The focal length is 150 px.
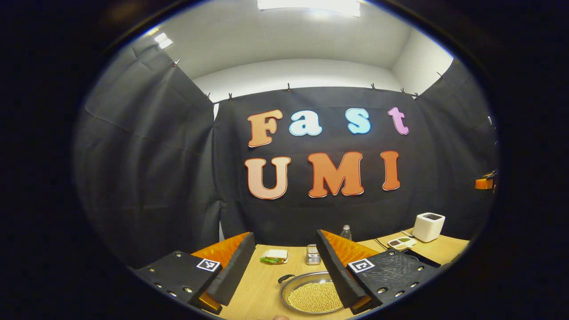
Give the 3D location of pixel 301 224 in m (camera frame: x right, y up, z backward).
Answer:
(0.115, -0.478, -0.882)

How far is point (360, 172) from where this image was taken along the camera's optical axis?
86.4cm

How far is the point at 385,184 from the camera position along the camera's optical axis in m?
0.817

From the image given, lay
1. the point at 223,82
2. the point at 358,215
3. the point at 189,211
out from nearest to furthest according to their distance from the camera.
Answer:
the point at 189,211 → the point at 358,215 → the point at 223,82

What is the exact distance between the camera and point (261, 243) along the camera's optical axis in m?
0.916

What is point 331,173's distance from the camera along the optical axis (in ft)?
2.925

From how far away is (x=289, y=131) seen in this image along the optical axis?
1.031m

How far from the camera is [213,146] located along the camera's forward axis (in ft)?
3.550

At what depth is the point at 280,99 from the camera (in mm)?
1125

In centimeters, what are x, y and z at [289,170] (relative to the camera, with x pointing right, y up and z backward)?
(3.3, -5.7, -96.0)

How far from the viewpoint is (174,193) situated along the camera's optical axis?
0.620 m

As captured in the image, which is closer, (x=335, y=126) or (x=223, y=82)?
(x=335, y=126)

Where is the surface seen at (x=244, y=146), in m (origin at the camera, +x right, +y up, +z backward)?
(-0.312, 0.148, -1.081)

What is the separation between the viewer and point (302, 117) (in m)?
1.041

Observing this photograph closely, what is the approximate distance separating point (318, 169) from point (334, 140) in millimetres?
261

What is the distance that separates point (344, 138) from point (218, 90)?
153.2 cm

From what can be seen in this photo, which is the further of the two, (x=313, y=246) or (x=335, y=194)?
(x=335, y=194)

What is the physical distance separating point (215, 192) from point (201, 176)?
0.197m

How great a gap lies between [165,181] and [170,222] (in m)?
0.264

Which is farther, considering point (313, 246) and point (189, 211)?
point (189, 211)

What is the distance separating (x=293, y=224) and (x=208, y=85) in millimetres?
2097

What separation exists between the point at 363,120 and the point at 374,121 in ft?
0.304

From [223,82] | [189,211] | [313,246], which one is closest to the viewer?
[313,246]
